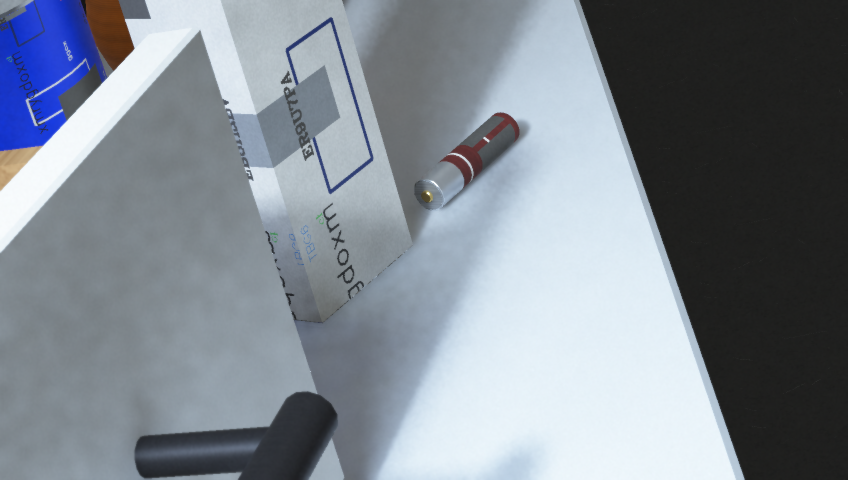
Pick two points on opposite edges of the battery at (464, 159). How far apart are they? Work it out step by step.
True size: about 1.0 cm
Opposite edges: (455, 148), (478, 174)
Apparent size = sqrt((478 - 455)^2 + (174 - 148)^2) = 35 px
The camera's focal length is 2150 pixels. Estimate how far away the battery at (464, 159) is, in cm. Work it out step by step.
Distance from the camera = focal length * true size / apparent size = 2150 * 1.0 / 35 = 61.4 cm
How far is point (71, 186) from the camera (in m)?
0.383
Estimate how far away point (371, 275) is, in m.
0.594
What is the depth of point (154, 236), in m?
0.410
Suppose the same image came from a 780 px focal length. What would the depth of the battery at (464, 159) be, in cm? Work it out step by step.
Distance from the camera = focal length * true size / apparent size = 780 * 1.0 / 35 = 22.3 cm
